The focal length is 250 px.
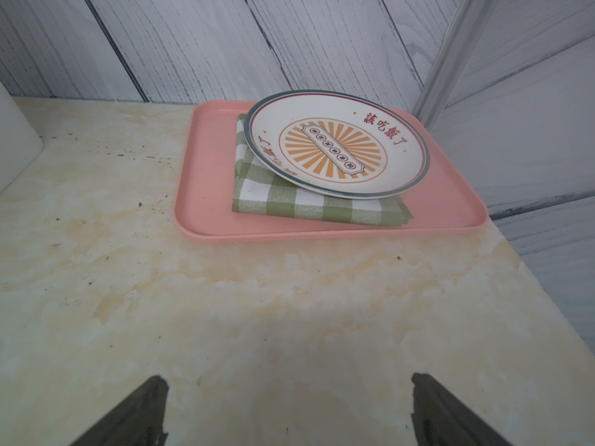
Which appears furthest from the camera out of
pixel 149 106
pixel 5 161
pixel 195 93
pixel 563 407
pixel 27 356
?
pixel 195 93

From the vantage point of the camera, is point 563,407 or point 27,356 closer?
point 27,356

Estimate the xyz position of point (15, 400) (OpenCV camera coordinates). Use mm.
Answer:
(-152, 89, 128)

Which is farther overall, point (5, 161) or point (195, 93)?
point (195, 93)

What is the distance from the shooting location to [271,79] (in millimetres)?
364

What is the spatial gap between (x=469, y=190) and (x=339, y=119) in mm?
164

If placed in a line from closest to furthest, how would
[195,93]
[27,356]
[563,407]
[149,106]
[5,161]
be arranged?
[27,356] < [563,407] < [5,161] < [149,106] < [195,93]

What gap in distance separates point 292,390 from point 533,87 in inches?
14.95

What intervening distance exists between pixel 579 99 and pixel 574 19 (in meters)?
0.074

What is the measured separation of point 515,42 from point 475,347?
0.331 meters

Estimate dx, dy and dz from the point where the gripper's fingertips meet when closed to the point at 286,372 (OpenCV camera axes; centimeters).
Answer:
(-1.0, 3.3, 6.0)

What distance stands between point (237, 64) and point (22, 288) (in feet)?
1.058

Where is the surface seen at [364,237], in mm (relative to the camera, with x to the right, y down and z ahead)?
(60, 13, 226)

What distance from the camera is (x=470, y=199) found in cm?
27.2

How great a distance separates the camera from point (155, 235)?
0.664ft

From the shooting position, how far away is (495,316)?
19.7 cm

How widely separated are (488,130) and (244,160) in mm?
318

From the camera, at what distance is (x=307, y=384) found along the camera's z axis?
15.1cm

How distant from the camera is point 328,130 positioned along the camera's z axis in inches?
11.70

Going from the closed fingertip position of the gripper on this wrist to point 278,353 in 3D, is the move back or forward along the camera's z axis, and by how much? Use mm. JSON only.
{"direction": "forward", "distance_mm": 67}

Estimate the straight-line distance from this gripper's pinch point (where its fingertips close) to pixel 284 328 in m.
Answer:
0.079

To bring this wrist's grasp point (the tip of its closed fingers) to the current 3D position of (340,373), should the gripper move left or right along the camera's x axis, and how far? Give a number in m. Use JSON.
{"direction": "right", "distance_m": 0.024}

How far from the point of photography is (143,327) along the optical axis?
158mm

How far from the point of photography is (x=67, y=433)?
12.2cm

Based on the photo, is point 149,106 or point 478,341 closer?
point 478,341

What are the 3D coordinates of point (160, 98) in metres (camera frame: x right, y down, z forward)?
(-0.197, -0.166, 0.360)

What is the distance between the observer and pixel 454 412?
0.233 ft
